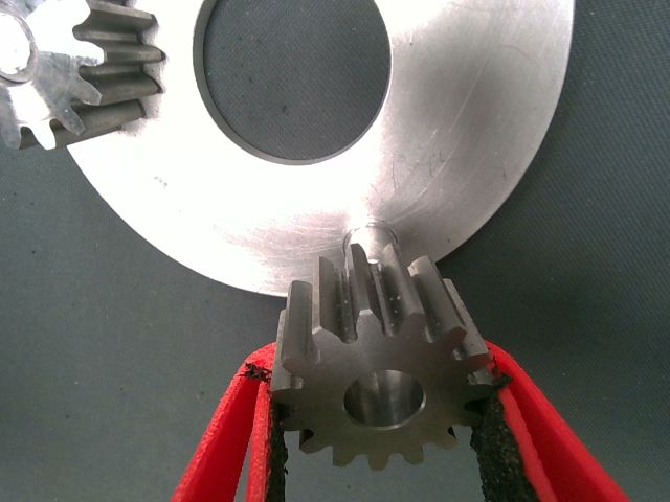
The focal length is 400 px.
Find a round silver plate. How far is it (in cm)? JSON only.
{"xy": [247, 217], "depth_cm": 12.0}
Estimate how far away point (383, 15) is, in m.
0.099
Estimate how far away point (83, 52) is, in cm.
7.8
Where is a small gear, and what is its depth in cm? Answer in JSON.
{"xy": [382, 361], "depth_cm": 7.2}
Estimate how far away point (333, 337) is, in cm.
6.9
